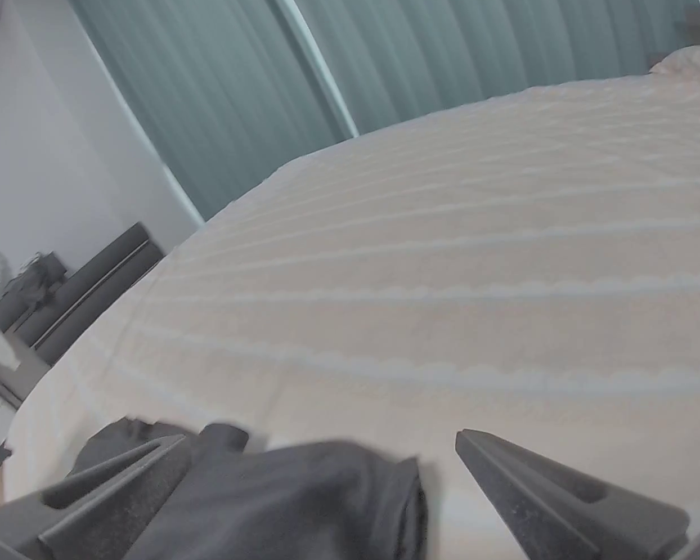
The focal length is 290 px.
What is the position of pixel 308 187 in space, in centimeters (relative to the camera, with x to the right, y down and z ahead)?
(-10.2, -23.7, 72.0)

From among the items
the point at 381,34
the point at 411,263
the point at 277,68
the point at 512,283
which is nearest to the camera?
the point at 512,283

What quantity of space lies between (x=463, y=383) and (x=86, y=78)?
2.864 meters

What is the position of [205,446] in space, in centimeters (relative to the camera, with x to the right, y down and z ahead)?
(-9.3, 10.9, 15.9)

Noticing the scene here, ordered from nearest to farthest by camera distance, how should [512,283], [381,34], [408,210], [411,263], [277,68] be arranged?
[512,283]
[411,263]
[408,210]
[381,34]
[277,68]

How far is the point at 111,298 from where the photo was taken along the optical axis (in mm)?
1579

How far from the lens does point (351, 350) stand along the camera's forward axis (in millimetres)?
222

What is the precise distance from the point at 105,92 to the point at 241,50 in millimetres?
1302

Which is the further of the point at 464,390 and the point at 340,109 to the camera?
the point at 340,109

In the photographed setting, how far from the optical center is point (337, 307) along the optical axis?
0.274 meters

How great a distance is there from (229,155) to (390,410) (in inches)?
80.70

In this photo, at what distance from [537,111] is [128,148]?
2.508m

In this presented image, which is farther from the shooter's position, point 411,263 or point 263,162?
point 263,162

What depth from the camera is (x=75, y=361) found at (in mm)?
461

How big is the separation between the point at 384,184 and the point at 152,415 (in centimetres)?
48.2

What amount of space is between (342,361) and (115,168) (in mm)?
2454

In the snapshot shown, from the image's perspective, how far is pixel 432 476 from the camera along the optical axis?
0.128m

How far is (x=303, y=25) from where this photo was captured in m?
1.126

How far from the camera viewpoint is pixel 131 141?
5.779 feet

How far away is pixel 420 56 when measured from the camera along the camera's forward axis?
109.9 centimetres

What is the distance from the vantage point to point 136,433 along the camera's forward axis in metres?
0.191

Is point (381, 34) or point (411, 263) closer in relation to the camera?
point (411, 263)

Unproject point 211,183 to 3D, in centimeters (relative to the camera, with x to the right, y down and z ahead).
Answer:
(-104.5, -75.0, 202.0)
